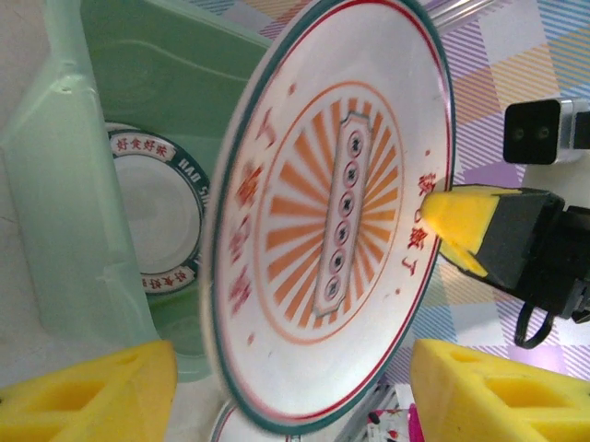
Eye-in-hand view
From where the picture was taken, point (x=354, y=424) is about 68 cm away.
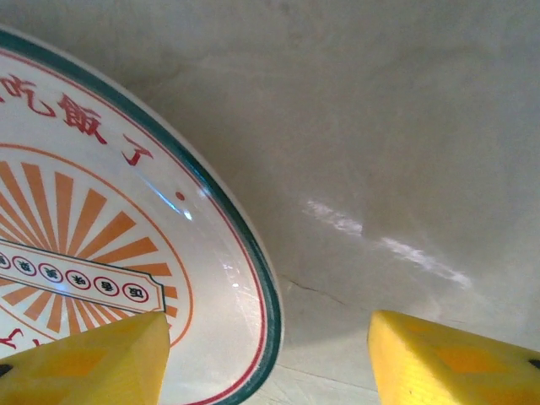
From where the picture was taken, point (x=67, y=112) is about 9 cm away.
